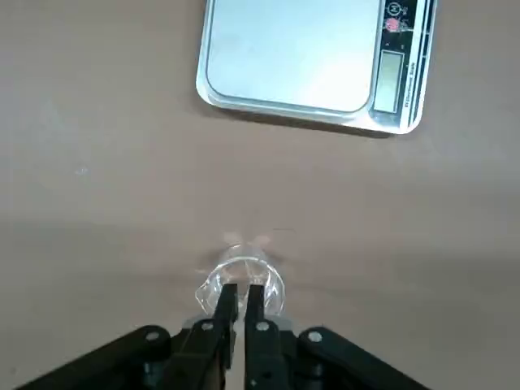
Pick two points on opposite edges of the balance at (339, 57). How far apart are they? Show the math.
Actual span ≈ 20.2 cm
Opposite edges: (200, 40), (428, 69)
Span in pixels = √((428 - 200)² + (69 - 40)²) = 230 px
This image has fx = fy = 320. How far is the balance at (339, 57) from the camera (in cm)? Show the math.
Distance from the camera = focal length × actual span / span in pixels = 320 × 20.2 / 230 = 28.1 cm
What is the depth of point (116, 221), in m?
0.29
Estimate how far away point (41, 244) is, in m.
0.29
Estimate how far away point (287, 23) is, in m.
0.26
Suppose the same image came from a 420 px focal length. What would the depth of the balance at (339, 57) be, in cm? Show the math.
Distance from the camera = focal length × actual span / span in pixels = 420 × 20.2 / 230 = 36.9 cm
